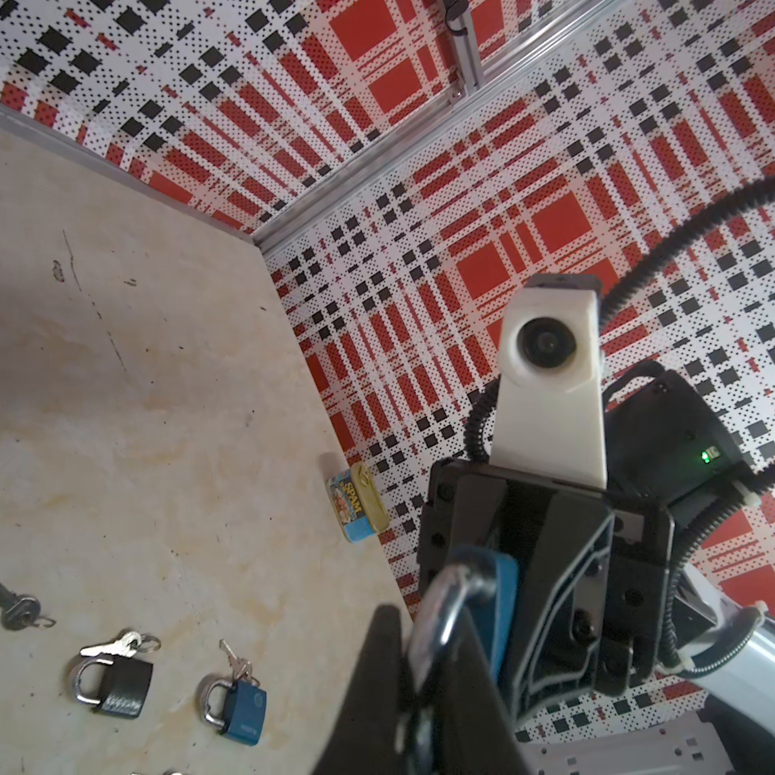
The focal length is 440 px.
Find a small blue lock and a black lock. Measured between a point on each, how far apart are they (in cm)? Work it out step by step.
Small blue lock: pixel (240, 724), depth ≈ 35.7 cm
Black lock: pixel (128, 673), depth ≈ 30.3 cm
Difference in the image plane ≈ 9.1 cm
Depth difference = 35.7 - 30.3 = 5.4 cm
Distance = √(difference in the image plane² + depth difference²) = √(9.1² + 5.4²) = 10.6 cm
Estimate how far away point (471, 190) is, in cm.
73.7
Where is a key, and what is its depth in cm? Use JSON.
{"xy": [20, 606], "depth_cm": 27.6}
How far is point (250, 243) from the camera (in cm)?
79.0
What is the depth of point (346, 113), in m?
0.669
